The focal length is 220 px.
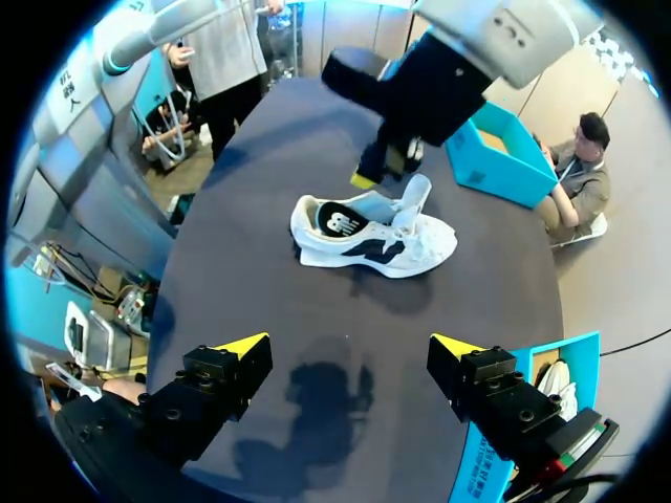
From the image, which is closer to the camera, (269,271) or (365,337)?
(365,337)

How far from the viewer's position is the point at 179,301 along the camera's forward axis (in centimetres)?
33.1

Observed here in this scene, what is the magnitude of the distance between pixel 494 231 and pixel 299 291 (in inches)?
18.06

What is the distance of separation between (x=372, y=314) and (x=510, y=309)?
0.306 metres

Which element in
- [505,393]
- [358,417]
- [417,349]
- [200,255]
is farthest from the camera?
[200,255]

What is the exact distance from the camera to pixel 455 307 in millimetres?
371

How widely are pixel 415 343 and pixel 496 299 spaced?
206mm

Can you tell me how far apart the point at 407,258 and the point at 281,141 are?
448 mm

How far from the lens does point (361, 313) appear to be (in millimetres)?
357

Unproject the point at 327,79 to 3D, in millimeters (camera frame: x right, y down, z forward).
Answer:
(-17, -133, 124)

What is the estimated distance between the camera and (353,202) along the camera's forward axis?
0.340 meters

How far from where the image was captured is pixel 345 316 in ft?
1.158

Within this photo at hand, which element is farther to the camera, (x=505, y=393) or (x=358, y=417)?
(x=358, y=417)

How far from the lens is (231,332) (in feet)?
1.062

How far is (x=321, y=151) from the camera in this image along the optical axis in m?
0.505

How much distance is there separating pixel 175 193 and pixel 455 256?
1.957 metres

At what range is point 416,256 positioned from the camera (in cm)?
35.7

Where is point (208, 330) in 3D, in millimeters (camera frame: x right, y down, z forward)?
(-253, 130, 319)

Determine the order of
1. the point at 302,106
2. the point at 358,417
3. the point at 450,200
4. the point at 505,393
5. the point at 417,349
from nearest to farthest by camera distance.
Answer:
the point at 505,393 < the point at 358,417 < the point at 417,349 < the point at 450,200 < the point at 302,106

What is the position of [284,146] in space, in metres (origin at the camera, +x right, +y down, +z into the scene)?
(-0.172, -0.293, 0.509)

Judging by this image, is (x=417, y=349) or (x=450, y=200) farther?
(x=450, y=200)

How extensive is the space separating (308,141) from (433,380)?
60.9 cm

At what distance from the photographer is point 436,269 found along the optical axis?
1.306 feet
